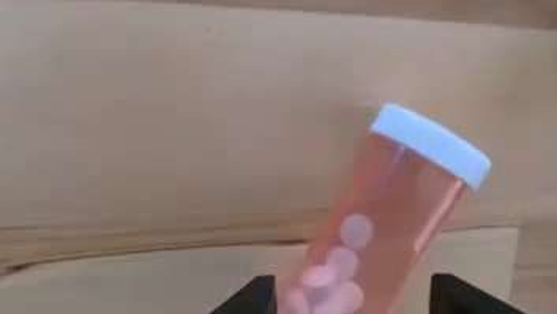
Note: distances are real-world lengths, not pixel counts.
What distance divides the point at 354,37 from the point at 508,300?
9.2cm

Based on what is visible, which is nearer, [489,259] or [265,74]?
[265,74]

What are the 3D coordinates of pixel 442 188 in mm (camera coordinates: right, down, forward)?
(38, 7, 115)

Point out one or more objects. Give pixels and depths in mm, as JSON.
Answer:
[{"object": "pink bottle", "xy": [370, 264], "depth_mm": 118}]

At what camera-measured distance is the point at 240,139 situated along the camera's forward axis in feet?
0.378

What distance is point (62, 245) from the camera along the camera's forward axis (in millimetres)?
108

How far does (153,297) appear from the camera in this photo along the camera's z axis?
0.379ft

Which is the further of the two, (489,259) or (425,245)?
(489,259)

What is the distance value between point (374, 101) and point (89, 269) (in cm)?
7.5

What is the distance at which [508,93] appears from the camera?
0.438 ft

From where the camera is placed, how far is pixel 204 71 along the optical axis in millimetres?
111

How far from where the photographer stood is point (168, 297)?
0.383 feet

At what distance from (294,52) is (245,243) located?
0.147 ft

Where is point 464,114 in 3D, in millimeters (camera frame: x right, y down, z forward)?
(48, -11, 131)

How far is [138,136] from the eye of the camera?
109 mm

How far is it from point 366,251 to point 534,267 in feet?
0.212

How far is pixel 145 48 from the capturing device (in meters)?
0.107
